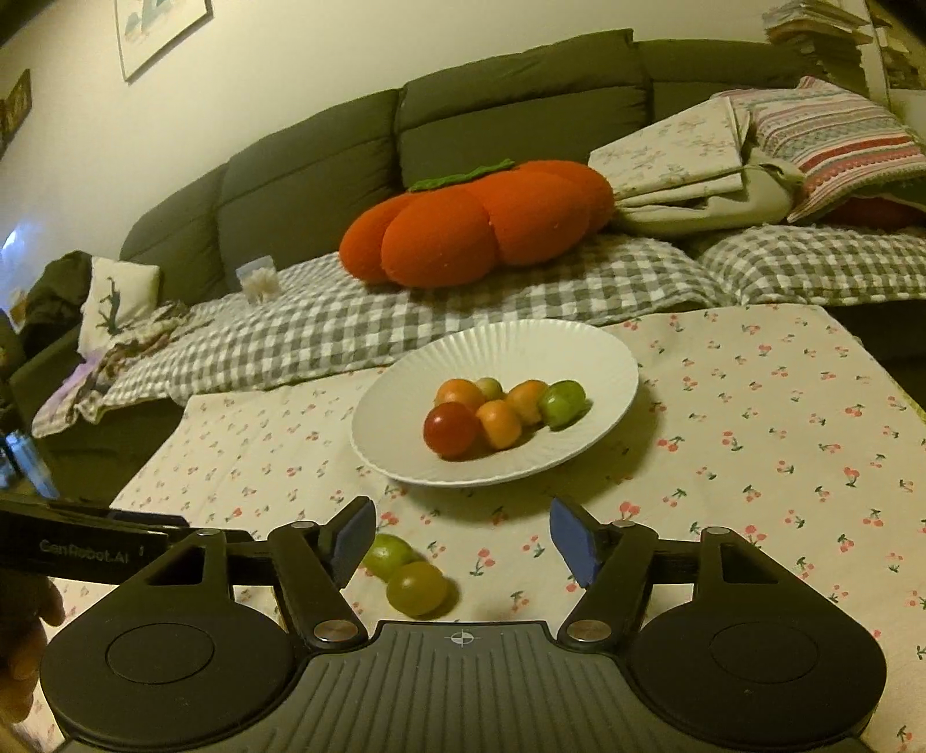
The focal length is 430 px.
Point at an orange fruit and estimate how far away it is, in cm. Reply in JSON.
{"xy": [499, 421], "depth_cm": 28.5}
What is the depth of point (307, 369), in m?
0.488
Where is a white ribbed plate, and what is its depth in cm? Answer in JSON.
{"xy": [551, 351], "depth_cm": 35.9}
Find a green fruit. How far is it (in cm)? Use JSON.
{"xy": [390, 552], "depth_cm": 22.5}
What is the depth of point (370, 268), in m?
0.481
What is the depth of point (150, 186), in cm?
113.2
